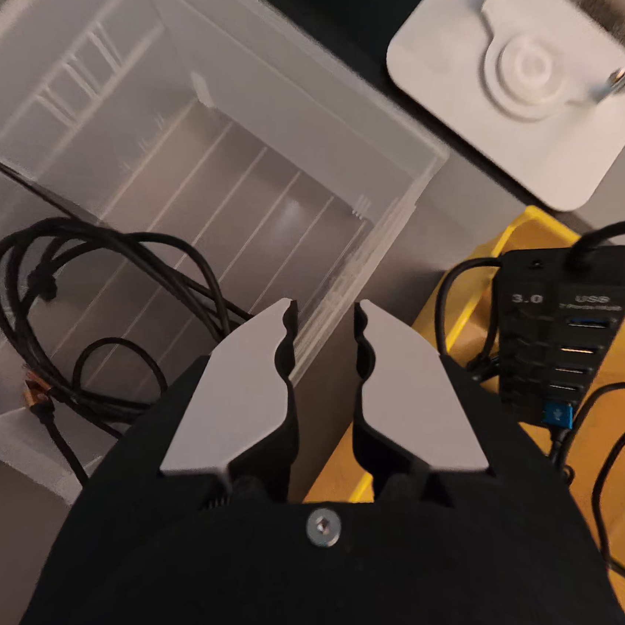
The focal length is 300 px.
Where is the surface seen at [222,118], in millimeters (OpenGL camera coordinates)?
(-73, 160, -257)

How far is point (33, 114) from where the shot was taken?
18.0 cm

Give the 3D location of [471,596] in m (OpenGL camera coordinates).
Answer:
(0.023, -0.041, -0.040)

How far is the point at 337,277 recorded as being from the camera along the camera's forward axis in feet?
0.831

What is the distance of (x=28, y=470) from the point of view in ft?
0.633

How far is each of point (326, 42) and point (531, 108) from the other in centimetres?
19.0

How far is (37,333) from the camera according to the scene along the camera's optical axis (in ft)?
0.789

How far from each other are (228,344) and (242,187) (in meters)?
0.194

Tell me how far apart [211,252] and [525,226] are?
22.2 cm

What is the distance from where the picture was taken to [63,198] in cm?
22.0

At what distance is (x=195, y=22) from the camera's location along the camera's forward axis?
18.8cm

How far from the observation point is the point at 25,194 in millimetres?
199

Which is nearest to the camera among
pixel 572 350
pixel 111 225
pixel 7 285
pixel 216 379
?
pixel 216 379

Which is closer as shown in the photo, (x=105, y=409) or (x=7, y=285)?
(x=7, y=285)

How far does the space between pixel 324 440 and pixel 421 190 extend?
0.200 meters

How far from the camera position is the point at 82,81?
18.9 centimetres

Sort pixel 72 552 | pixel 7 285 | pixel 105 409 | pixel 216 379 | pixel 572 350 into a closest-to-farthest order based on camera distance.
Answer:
pixel 72 552 → pixel 216 379 → pixel 572 350 → pixel 7 285 → pixel 105 409

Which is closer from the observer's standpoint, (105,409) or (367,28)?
(105,409)

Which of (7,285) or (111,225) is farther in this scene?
(111,225)

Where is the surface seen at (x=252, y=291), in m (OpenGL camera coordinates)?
(-0.049, 0.016, -0.251)

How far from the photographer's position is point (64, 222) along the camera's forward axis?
160 millimetres

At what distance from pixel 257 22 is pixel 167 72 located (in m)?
0.105

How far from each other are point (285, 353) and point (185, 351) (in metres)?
0.169
